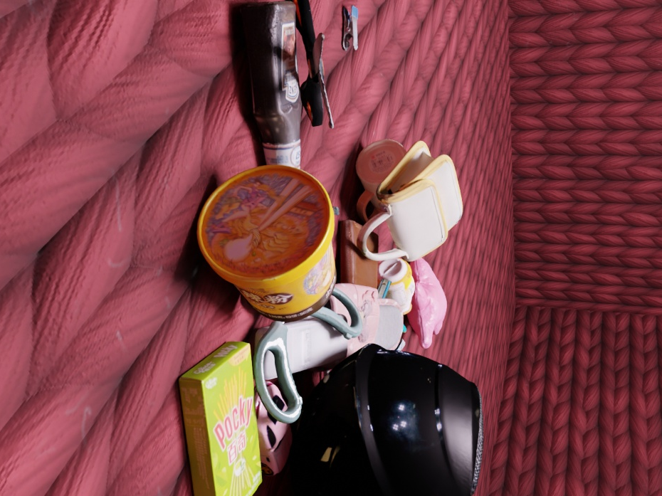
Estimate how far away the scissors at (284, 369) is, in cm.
70.2
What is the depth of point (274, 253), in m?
0.548
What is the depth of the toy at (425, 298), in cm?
128.1
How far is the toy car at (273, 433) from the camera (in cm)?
69.7
